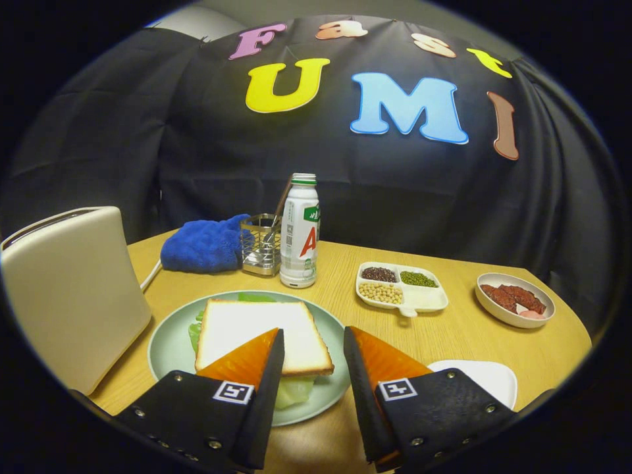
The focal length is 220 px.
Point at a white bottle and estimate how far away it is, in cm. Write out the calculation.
Location: (301, 211)
Opposite edges: (281, 229), (318, 231)
Span in the image = sqrt((318 - 281)^2 + (231 - 229)^2) = 37 px
Real span: about 5.7 cm
Depth = focal length * real span / span in the image = 220 * 5.7 / 37 = 33.9 cm
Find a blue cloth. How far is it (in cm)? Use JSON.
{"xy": [201, 251], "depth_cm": 35.9}
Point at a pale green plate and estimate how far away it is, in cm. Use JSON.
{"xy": [169, 346], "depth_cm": 15.6}
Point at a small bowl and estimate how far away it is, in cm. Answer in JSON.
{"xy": [491, 278], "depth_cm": 34.9}
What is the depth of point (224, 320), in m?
0.167
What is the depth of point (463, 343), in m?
0.201
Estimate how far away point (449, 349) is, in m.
0.197
